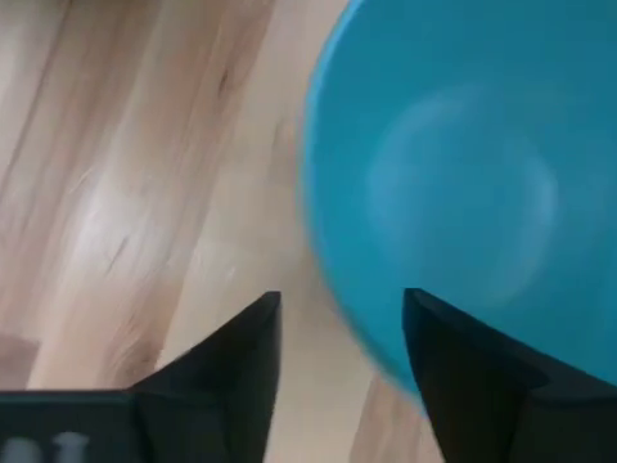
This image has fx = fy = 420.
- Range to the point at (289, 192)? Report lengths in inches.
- 6.9 inches
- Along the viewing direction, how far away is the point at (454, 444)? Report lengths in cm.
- 7.8 centimetres
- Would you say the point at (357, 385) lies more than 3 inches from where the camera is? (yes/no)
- yes
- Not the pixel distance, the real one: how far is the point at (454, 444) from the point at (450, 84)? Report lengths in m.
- 0.131 metres
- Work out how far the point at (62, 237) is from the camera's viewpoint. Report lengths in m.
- 0.159 metres
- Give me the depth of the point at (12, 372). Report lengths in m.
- 0.153 metres
